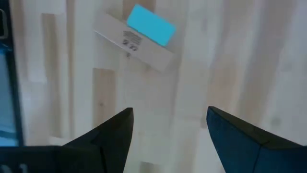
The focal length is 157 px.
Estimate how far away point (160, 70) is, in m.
0.217
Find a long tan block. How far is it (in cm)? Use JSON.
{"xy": [137, 44], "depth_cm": 21.2}
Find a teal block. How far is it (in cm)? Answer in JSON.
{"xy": [151, 25], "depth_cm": 20.4}
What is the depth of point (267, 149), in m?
0.055
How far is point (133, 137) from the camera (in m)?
0.261
